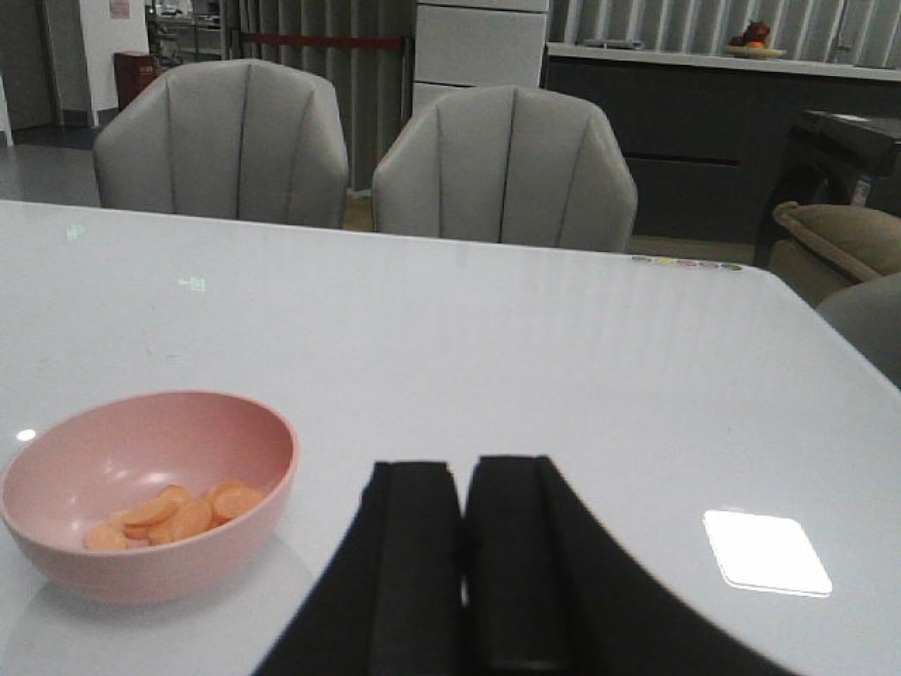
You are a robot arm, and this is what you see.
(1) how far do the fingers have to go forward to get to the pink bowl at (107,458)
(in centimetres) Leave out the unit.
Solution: 22.5
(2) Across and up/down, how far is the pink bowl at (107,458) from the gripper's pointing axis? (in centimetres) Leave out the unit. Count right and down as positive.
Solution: (-18.6, 12.9)
